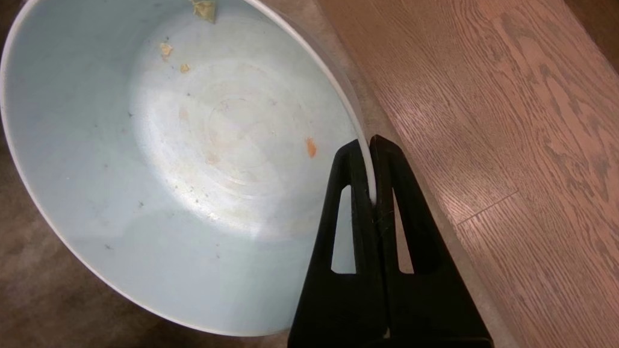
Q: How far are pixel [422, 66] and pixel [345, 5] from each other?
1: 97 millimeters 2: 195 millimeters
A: 2
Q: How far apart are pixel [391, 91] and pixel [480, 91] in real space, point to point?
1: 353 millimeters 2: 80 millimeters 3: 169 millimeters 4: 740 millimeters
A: 3
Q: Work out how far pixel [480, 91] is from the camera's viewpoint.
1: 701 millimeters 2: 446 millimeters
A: 1
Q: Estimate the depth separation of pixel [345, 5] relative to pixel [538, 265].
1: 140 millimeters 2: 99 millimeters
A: 2
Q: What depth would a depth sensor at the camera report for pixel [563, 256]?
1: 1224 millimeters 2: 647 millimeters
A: 2
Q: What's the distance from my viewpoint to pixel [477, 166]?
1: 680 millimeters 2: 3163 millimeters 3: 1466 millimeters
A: 1
